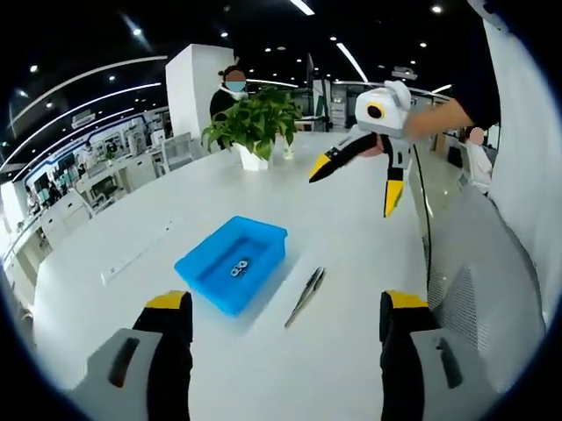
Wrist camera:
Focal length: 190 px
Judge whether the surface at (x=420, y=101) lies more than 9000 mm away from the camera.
no

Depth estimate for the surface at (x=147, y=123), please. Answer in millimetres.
4008

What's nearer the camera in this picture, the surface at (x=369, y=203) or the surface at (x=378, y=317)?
surface at (x=378, y=317)

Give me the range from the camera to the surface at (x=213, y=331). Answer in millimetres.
204

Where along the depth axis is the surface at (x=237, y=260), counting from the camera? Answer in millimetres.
326

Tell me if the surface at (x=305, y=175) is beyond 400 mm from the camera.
yes

